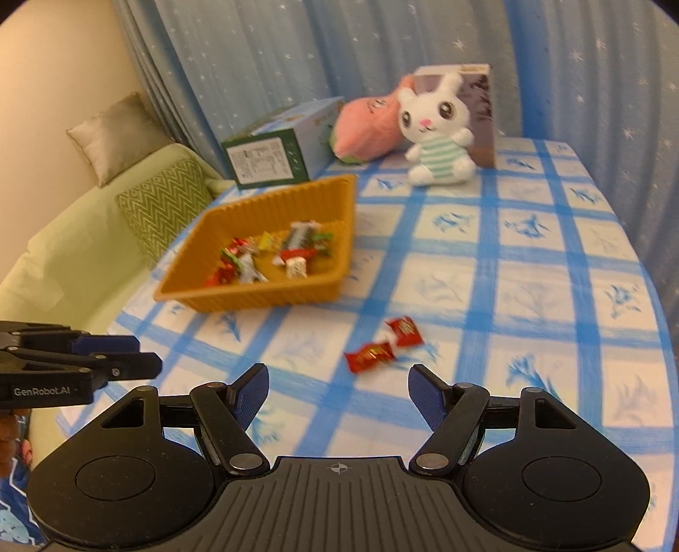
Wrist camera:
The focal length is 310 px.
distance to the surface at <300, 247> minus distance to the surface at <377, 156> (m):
-0.192
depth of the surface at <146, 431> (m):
0.060
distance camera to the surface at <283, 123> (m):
0.584
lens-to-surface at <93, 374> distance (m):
0.139
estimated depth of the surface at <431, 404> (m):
0.104
